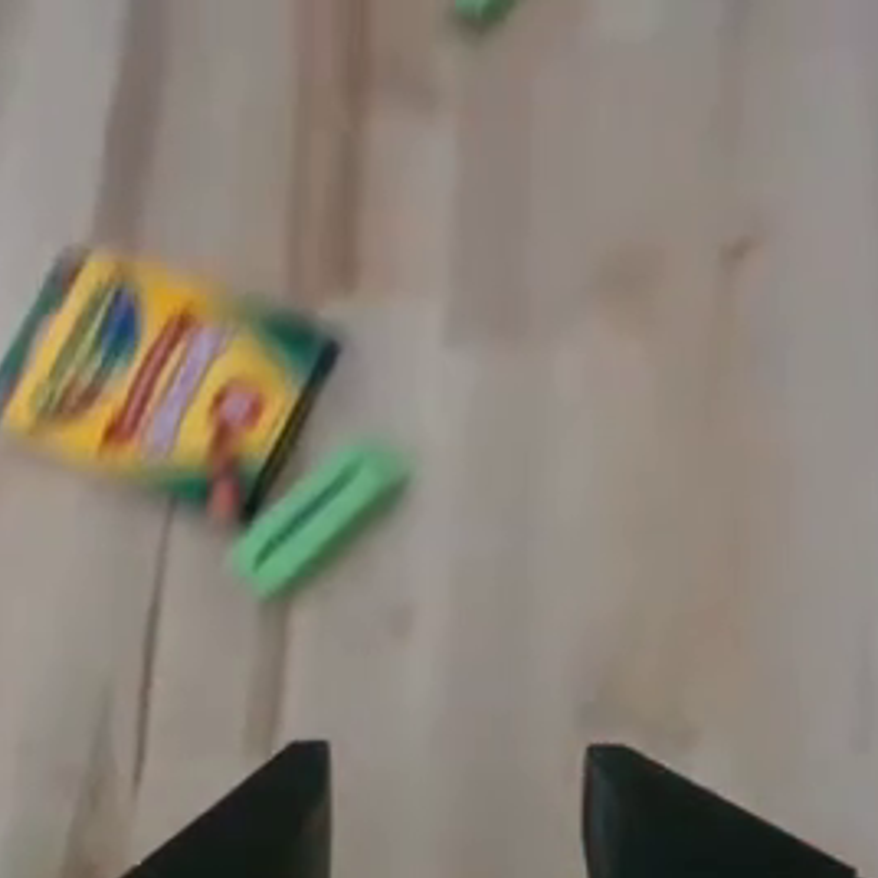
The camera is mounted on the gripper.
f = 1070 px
the yellow-orange crayon box at x=158, y=378, width
Tell me briefly.
0.072 m

What is the depth value of the yellow-orange crayon box at x=158, y=378? Tell me briefly.
Roughly 0.351 m.

